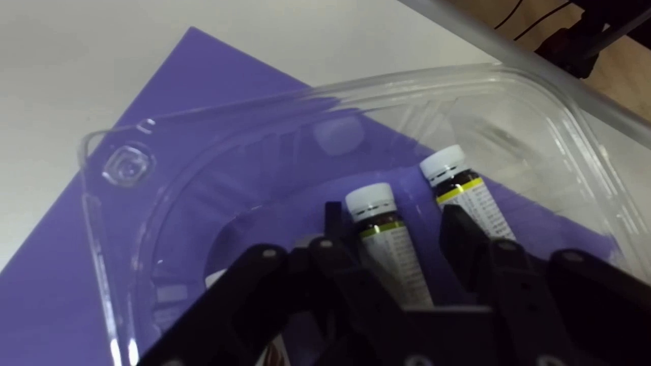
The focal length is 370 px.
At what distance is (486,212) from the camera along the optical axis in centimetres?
16.9

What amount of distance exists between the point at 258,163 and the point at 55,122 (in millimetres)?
91

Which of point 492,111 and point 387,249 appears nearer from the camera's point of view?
point 387,249

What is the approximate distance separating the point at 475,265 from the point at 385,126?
0.301 feet

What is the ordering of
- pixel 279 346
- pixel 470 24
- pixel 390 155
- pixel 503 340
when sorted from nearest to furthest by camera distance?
1. pixel 503 340
2. pixel 279 346
3. pixel 390 155
4. pixel 470 24

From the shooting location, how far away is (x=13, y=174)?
15.8 cm

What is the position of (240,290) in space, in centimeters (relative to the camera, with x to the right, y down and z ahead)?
(-2.3, 2.8, 9.9)

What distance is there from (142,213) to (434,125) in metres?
0.154

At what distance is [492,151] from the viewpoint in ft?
0.699

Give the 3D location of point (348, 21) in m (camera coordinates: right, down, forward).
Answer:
(0.012, -0.097, 0.221)

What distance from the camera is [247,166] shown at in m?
0.178

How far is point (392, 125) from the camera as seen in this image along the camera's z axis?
0.201 meters

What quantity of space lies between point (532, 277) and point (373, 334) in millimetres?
52

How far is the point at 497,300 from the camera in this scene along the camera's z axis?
95 mm

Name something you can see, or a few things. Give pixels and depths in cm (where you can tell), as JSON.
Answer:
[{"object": "purple mat", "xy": [218, 65], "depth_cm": 19.4}, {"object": "clear plastic box", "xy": [99, 263]}]

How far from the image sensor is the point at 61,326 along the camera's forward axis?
0.145 metres

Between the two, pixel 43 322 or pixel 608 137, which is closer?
pixel 43 322

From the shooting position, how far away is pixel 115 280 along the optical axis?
0.153 metres
